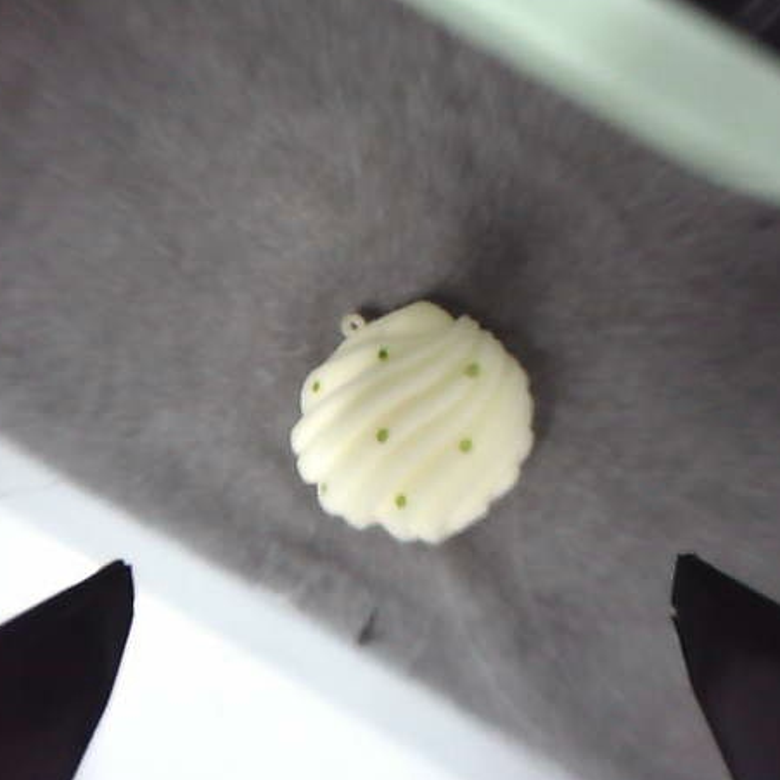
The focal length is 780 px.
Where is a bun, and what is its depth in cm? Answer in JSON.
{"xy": [415, 417], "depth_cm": 17.1}
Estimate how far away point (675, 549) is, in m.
0.20
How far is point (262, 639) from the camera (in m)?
0.21
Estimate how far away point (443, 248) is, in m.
0.20
